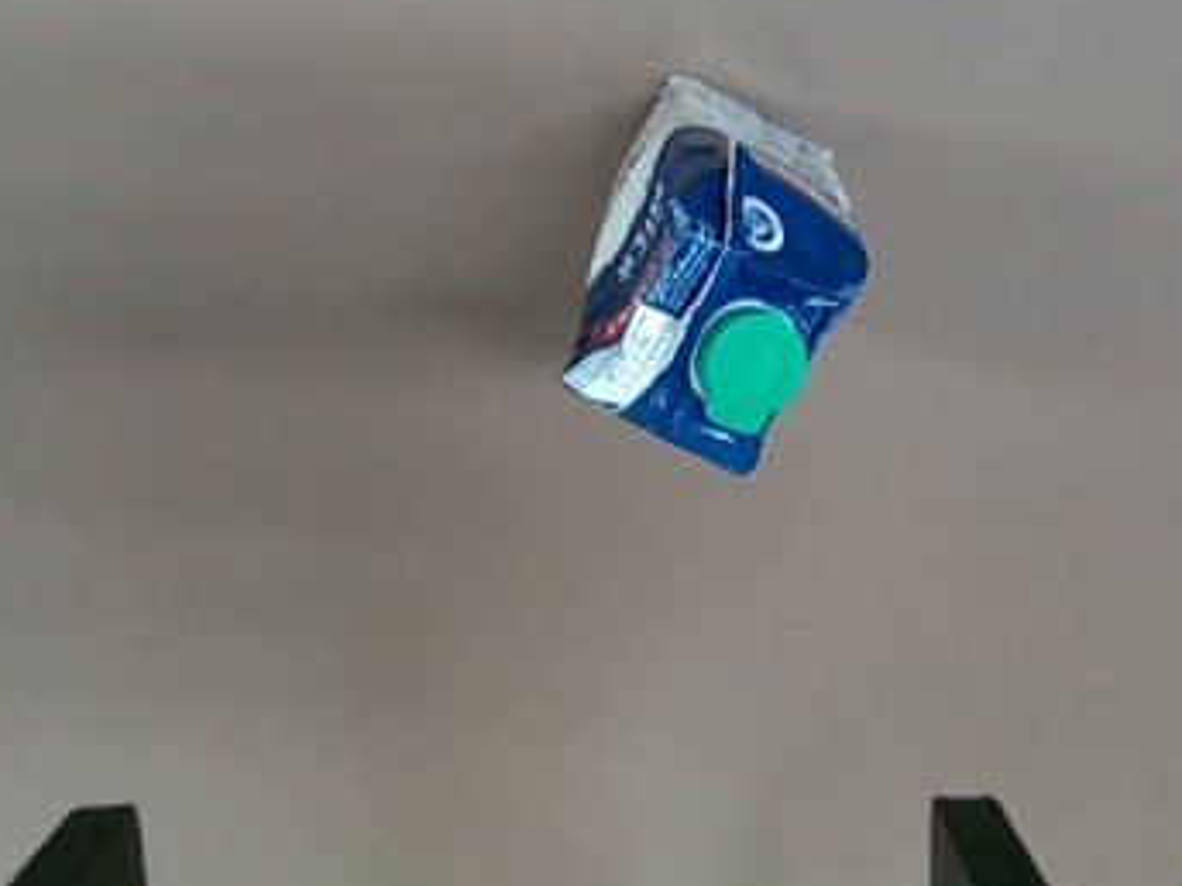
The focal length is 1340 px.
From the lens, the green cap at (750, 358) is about 14.8 in away.
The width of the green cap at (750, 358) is 1.3 in.
